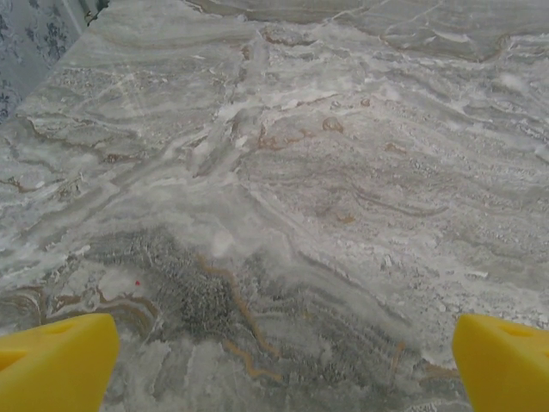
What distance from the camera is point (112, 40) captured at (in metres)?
0.31

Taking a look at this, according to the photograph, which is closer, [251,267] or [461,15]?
[251,267]

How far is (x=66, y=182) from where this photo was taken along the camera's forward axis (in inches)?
8.18

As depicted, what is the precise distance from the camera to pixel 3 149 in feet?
0.75

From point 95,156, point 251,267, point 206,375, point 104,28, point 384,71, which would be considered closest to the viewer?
point 206,375

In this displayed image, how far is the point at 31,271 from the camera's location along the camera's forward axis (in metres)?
0.17

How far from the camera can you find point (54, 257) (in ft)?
0.58

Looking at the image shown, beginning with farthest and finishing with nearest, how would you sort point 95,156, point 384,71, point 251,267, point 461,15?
point 461,15 → point 384,71 → point 95,156 → point 251,267

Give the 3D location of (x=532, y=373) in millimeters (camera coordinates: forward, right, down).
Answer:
(64, 50, 33)

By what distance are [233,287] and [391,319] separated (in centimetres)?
7.3

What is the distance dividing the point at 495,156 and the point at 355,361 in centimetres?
15.1

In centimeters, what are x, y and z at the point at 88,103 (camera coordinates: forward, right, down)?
(25.5, -14.1, -7.7)

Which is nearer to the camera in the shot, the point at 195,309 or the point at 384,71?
the point at 195,309

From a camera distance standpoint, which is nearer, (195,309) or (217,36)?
(195,309)

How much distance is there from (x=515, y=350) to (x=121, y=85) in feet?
0.95

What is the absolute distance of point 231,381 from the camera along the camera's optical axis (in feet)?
0.45

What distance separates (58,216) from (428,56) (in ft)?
0.94

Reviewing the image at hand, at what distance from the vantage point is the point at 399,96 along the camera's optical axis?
23.9cm

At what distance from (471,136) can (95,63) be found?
0.987ft

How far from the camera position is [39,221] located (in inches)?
7.50

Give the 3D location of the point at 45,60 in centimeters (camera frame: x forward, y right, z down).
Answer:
(36.5, -24.8, -15.7)

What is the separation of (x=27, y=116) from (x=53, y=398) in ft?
0.81

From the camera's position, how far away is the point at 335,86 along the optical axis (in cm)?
25.0
